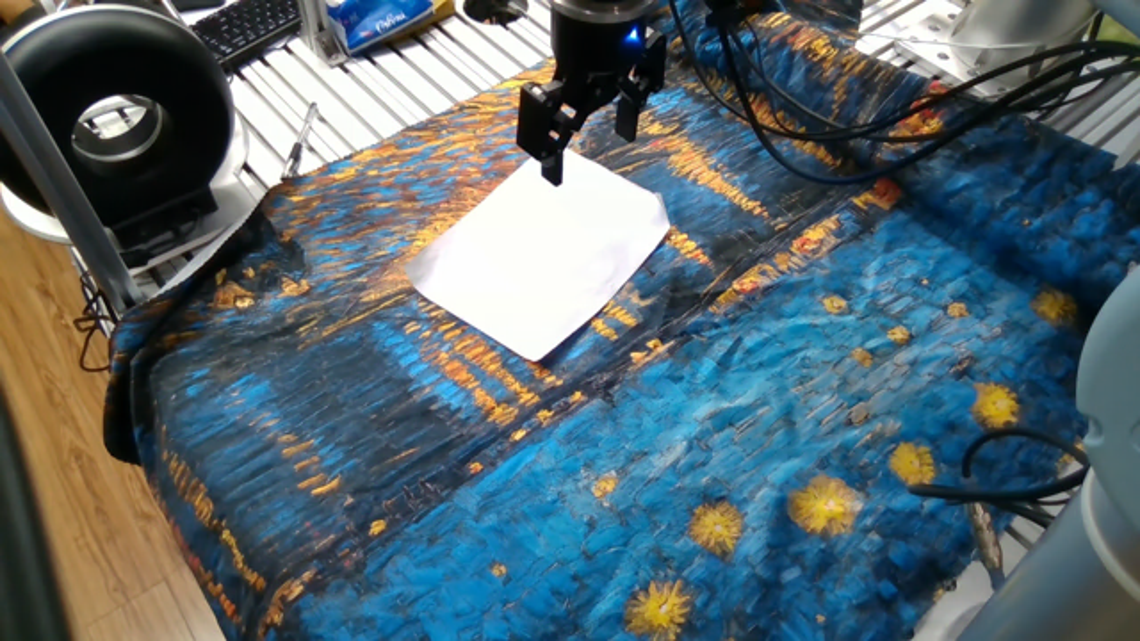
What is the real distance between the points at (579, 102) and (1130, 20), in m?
0.389
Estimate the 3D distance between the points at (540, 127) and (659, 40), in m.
0.131
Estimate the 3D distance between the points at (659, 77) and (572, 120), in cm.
10.4
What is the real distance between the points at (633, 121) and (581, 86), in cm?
9.7
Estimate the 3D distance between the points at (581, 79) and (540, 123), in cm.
4.8
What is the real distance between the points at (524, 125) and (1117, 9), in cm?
41.4
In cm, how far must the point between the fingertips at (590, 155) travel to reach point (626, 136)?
4.2
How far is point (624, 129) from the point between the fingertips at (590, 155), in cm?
4.3
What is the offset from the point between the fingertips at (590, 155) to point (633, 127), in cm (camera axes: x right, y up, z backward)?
3.9, 2.6, 0.0
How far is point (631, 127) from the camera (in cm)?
74.5
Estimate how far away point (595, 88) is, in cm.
65.4
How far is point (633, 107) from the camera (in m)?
0.730
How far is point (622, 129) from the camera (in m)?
0.757
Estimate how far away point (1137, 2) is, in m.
0.344
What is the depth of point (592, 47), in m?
0.614
